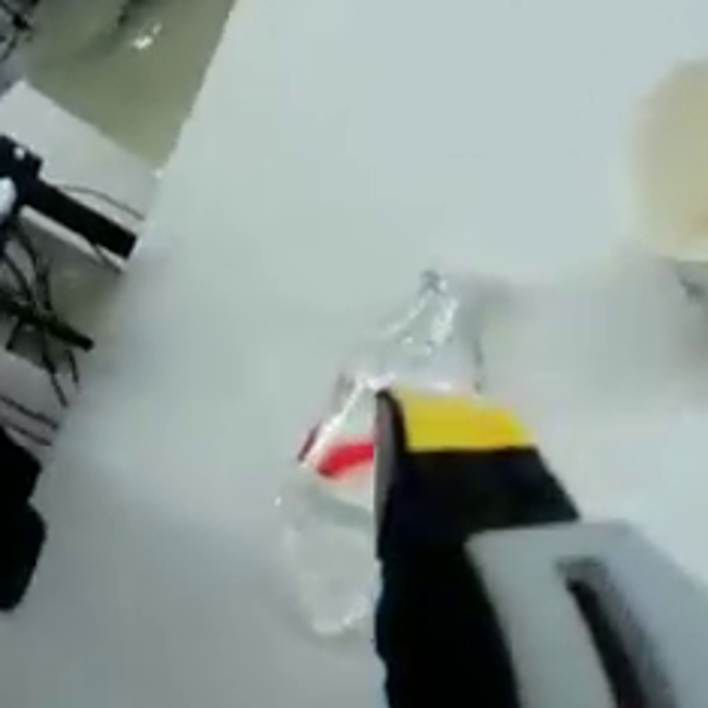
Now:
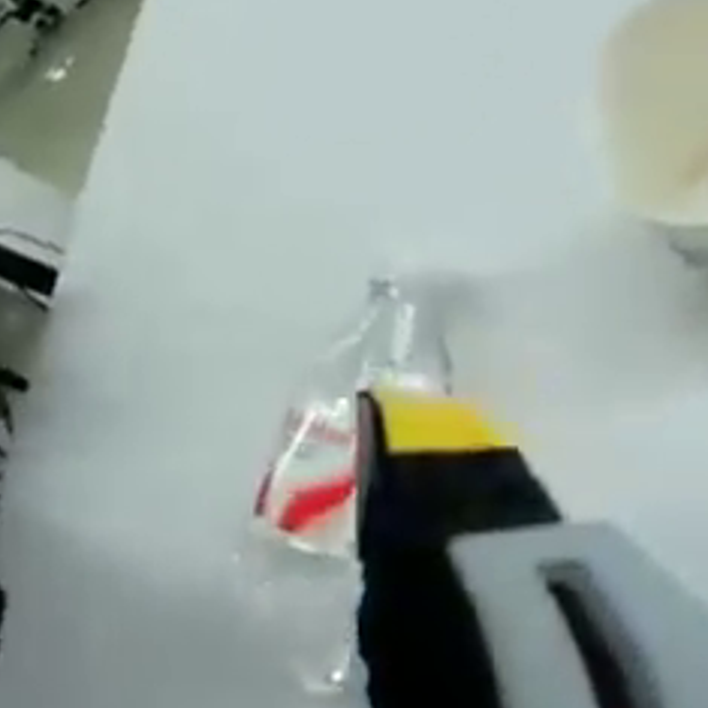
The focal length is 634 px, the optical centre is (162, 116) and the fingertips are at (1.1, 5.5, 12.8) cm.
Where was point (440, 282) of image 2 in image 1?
[482, 284]
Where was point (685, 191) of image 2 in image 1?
[698, 236]
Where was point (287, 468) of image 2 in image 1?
[335, 426]
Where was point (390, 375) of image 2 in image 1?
[423, 366]
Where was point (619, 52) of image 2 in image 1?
[647, 111]
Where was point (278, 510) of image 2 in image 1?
[324, 459]
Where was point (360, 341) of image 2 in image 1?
[406, 327]
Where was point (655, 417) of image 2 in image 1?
[649, 428]
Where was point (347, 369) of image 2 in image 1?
[393, 349]
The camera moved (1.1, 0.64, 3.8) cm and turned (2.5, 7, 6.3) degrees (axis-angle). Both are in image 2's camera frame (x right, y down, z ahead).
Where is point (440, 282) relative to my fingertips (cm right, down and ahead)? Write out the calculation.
Match in image 1: (482, 284)
Lens distortion: too large to triangulate
Estimated depth: about 23.8 cm
Right of the camera: about 11.5 cm
Down from the camera: about 6.9 cm
From the fingertips = (right, down, depth) - fingertips = (11.5, 6.9, 23.8) - (1.1, 5.5, 12.8) = (10.4, 1.4, 11.0) cm
If I closed now, would that point be between the fingertips? no
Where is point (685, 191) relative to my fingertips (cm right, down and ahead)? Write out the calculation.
Match in image 1: (698, 236)
Lens distortion: too large to triangulate
Estimated depth: about 15.7 cm
Right of the camera: about 17.5 cm
Down from the camera: about 2.5 cm
From the fingertips = (right, down, depth) - fingertips = (17.5, 2.5, 15.7) - (1.1, 5.5, 12.8) = (16.4, -3.0, 2.9) cm
If I closed now, would that point be between the fingertips? no
